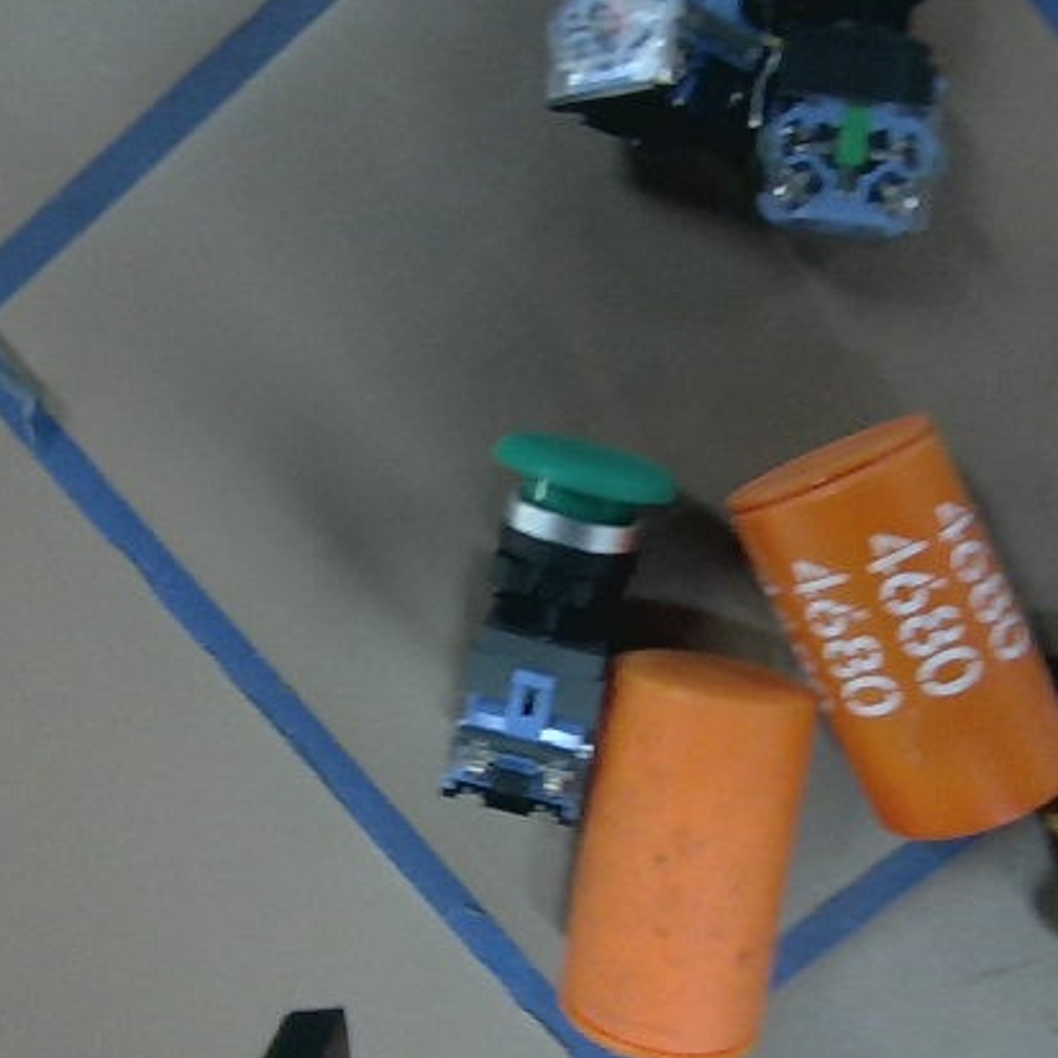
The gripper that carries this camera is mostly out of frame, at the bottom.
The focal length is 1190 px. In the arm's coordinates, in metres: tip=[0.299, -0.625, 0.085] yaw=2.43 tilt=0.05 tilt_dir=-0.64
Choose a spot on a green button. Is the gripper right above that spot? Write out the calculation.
Green button: at (590, 482)
Going straight down, the gripper lands at: (696, 853)
Gap right in the picture ~ -0.020 m
Gap up in the picture ~ 0.072 m
Picture right, in the arm's axes = (cos(yaw), sin(yaw)) = (cos(2.43), sin(2.43)) = (-0.757, 0.653)
Picture up, in the arm's axes = (-sin(yaw), cos(yaw)) = (-0.653, -0.757)
Move = gap right * picture right + gap up * picture up = -0.020 * (-0.757, 0.653) + 0.072 * (-0.653, -0.757) = (-0.032, -0.068) m
New position = tip + move = (0.299, -0.625) + (-0.032, -0.068) = (0.267, -0.693) m
Distance to move = sqrt((-0.032)**2 + (-0.068)**2) = 0.075 m
Lined up (within 0.02 m)? 0.075 >= 0.02, so no
